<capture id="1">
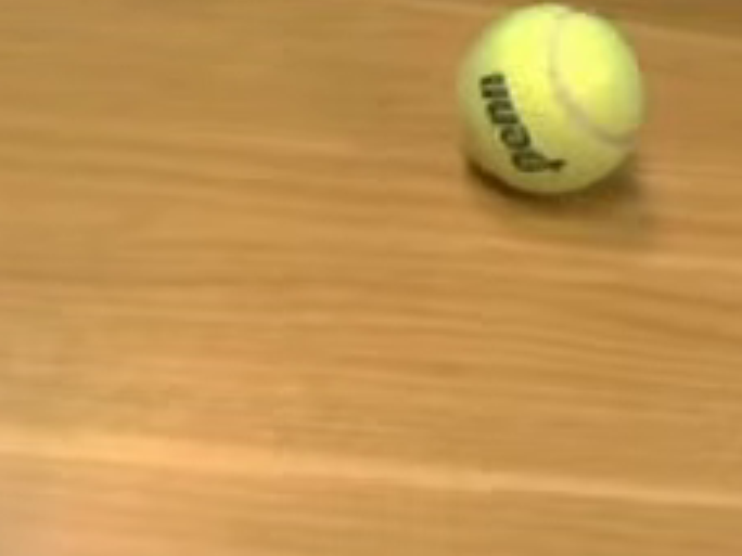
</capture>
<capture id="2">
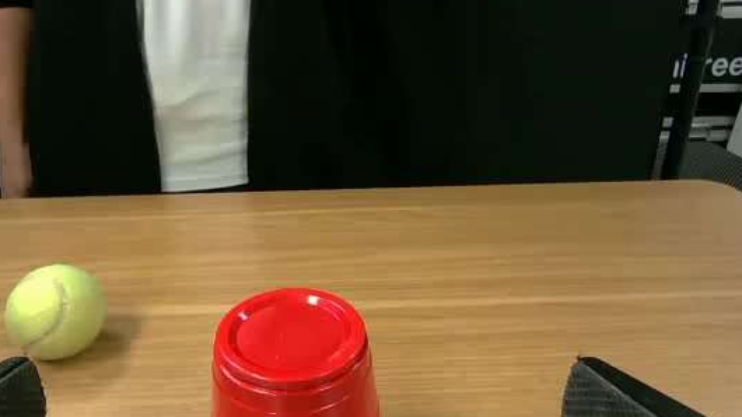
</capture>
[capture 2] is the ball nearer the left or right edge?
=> left
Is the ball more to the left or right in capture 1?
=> right
